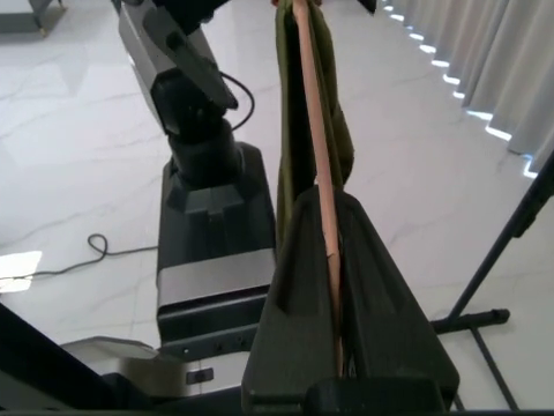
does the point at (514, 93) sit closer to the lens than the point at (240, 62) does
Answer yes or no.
Yes.
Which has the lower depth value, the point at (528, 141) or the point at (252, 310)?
point at (252, 310)
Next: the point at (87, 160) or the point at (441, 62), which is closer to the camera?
point at (87, 160)
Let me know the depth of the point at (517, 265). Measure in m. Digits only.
1.27
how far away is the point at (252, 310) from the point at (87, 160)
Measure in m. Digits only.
1.53
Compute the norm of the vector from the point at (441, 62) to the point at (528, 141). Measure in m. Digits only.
0.88
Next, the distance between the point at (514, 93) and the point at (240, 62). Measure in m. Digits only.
1.51
